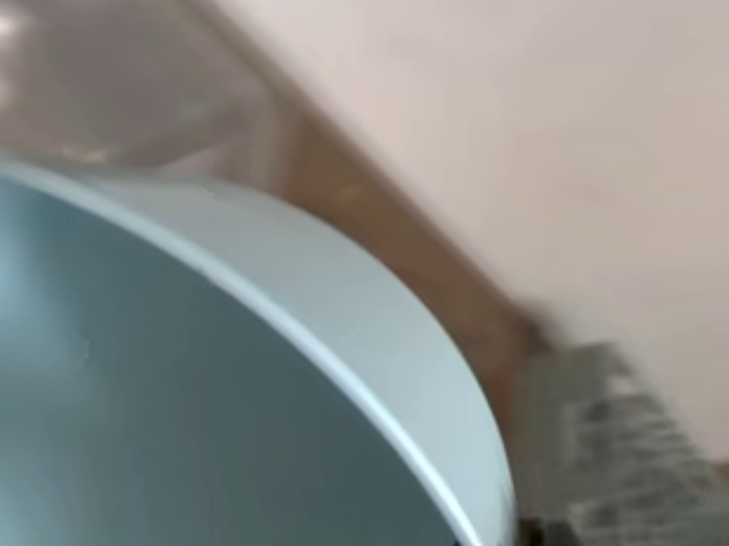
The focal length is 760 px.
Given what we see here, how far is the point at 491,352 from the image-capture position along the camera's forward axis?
0.727 m

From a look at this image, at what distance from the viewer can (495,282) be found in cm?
76.1

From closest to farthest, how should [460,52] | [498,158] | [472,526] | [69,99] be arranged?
[472,526] < [69,99] < [460,52] < [498,158]

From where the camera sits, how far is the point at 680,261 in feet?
2.369

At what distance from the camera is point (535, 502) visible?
0.649 m

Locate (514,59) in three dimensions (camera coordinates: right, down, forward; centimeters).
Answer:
(10.9, -15.4, 54.3)

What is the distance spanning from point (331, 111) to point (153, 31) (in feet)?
0.511

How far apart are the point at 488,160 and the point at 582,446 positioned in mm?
266

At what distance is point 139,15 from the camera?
1.561 ft

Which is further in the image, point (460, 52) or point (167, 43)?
point (460, 52)

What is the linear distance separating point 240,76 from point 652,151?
32.7cm

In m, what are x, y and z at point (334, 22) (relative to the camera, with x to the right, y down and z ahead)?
(-0.018, -0.170, 0.536)

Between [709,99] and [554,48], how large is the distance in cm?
13.9

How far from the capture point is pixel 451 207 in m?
0.679

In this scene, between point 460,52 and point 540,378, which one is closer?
point 460,52

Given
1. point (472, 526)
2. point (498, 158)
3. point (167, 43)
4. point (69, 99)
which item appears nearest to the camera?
point (472, 526)

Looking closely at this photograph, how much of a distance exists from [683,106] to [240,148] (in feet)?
1.100

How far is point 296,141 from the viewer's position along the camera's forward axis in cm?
56.6

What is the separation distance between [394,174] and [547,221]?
0.147m

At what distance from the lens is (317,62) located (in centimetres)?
56.6

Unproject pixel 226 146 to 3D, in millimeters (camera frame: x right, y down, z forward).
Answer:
(-82, -78, 503)

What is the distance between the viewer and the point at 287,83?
578 mm
